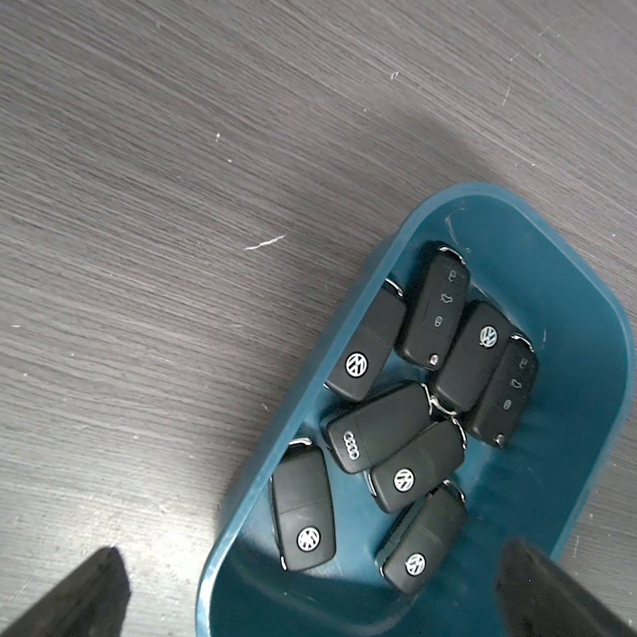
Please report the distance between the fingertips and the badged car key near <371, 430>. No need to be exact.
132 millimeters.

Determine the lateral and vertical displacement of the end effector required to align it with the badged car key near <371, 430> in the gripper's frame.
Right: 37 millimeters, then down: 51 millimeters.

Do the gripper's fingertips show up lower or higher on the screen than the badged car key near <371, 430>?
Lower.

